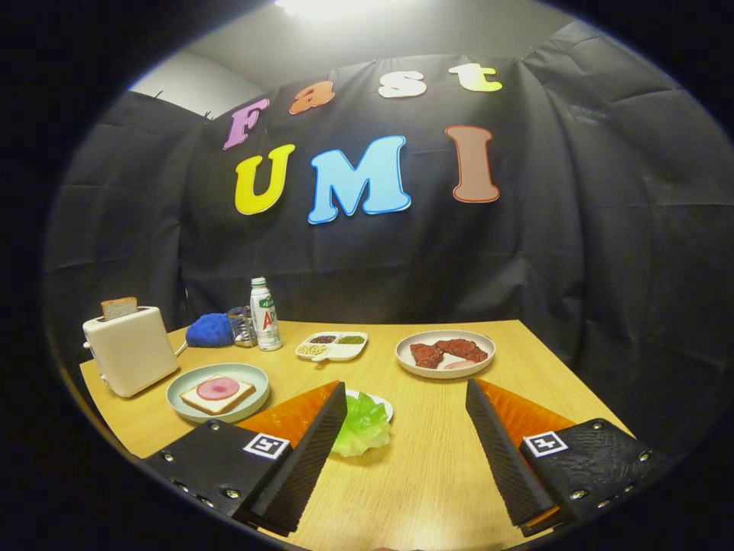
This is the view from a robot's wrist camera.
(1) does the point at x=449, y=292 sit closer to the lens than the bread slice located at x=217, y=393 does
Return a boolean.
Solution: False
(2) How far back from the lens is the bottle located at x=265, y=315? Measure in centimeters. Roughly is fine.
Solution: About 58 cm
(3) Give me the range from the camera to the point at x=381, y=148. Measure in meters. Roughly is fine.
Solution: About 0.72 m
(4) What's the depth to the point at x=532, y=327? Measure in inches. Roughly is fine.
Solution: About 26 in
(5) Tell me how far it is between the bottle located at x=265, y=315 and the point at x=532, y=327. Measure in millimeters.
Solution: About 787 mm
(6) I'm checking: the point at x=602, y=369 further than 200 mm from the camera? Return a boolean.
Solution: True
